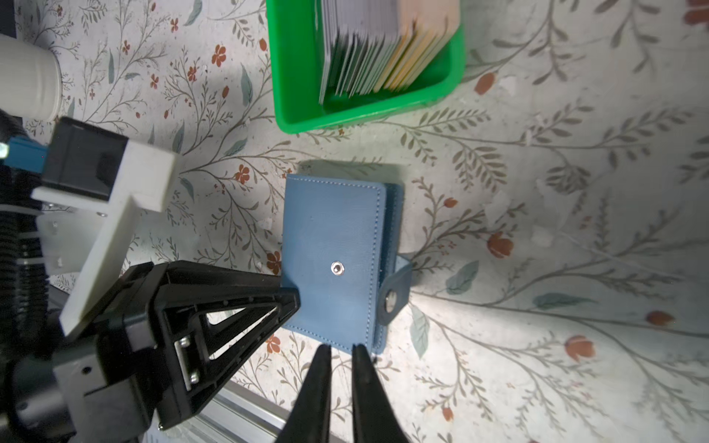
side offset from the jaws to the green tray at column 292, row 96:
Left 2.7 cm.
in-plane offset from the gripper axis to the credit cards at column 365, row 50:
Right 1.2 cm, up 10.0 cm.
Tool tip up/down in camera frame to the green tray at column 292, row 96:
Up.
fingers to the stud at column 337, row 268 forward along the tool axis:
6.3 cm.
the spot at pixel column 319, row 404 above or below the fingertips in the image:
Below.
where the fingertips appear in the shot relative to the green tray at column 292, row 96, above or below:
Below.
